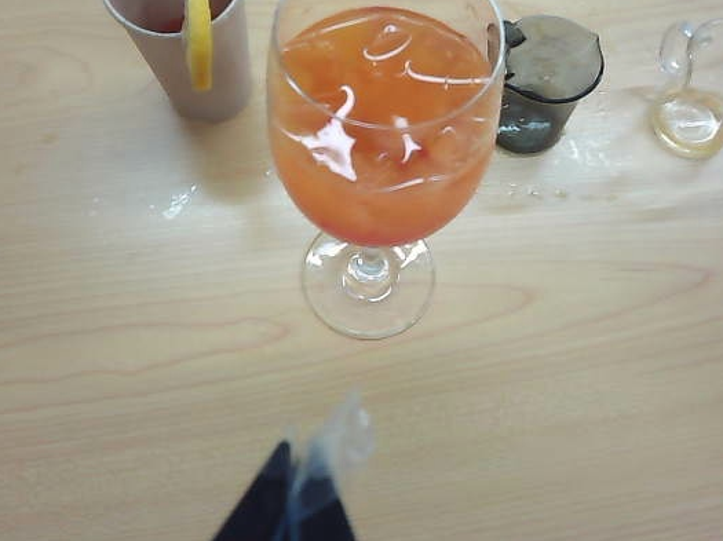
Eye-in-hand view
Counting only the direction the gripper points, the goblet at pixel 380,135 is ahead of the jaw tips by 96 millimeters.
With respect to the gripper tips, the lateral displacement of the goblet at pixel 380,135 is 15 millimeters to the right.
